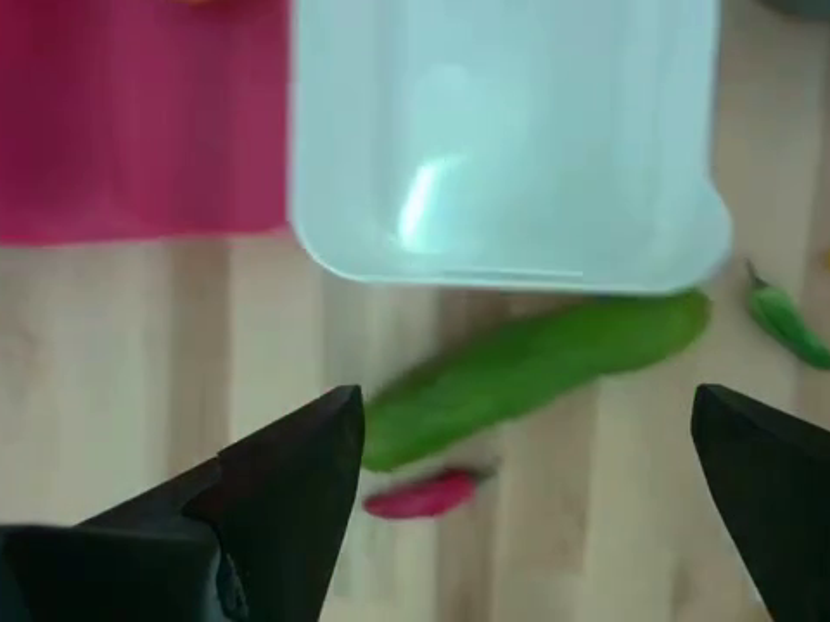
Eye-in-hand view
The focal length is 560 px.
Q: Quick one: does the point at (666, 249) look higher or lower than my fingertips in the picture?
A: Higher
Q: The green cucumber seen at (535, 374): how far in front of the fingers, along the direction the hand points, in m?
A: ~0.103 meters
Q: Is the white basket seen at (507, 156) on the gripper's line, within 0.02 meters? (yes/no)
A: No
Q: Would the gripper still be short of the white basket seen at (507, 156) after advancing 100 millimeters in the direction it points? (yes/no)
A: Yes
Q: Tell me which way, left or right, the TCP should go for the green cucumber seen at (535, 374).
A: Right
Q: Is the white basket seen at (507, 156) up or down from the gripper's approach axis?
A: Up
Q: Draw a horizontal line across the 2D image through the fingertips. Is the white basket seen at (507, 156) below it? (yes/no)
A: No
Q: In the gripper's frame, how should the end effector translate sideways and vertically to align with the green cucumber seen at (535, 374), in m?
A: Right: 0.012 meters; down: 0.040 meters
